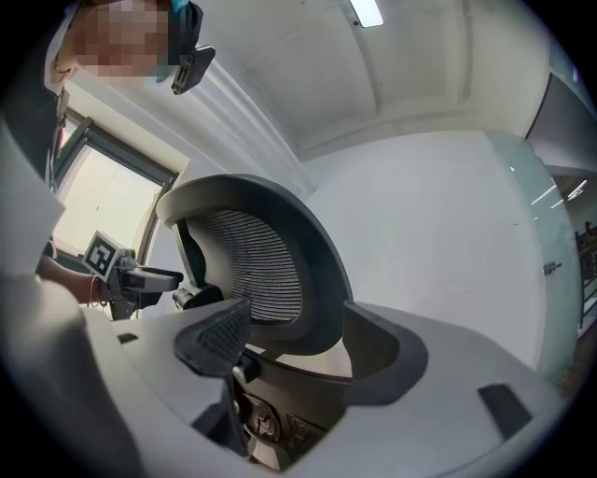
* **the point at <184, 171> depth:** 754 mm.
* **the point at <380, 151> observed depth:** 1174 mm.
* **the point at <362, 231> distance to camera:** 1052 mm.
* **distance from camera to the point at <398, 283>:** 810 mm.
